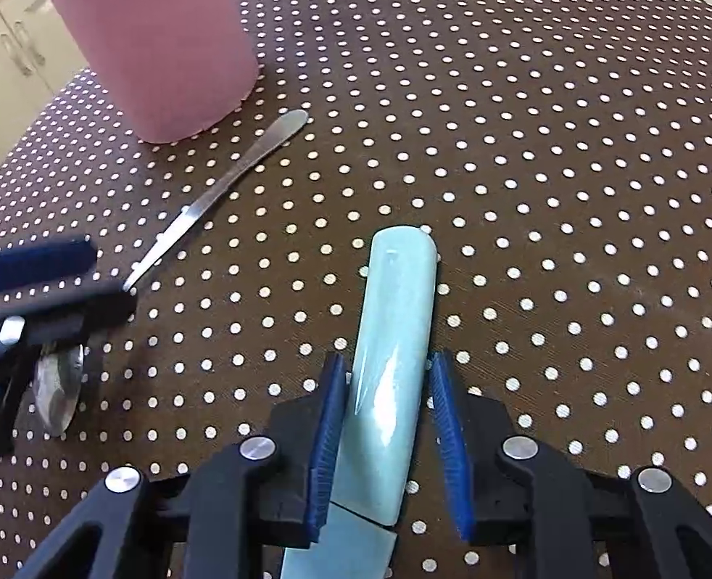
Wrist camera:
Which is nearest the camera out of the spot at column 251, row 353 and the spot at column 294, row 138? The spot at column 251, row 353
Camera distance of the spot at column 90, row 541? Approximately 5.7 cm
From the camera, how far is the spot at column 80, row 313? Approximately 12.7 cm
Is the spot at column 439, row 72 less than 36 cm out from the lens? Yes
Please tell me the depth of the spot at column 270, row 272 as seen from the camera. Approximately 15.5 cm
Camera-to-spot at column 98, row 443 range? Approximately 13.9 cm
